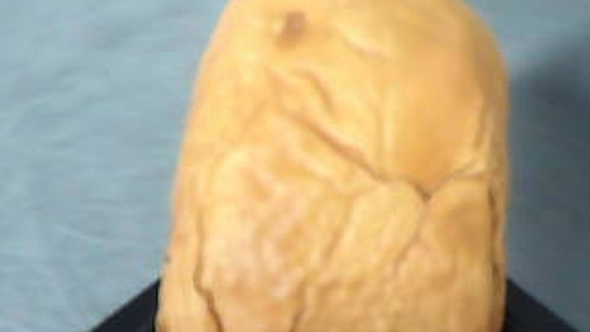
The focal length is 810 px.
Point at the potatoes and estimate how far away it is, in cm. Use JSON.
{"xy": [336, 252], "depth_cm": 8.7}
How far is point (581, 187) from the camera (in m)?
0.21
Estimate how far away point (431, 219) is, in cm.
9.1
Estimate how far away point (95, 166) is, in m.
0.23
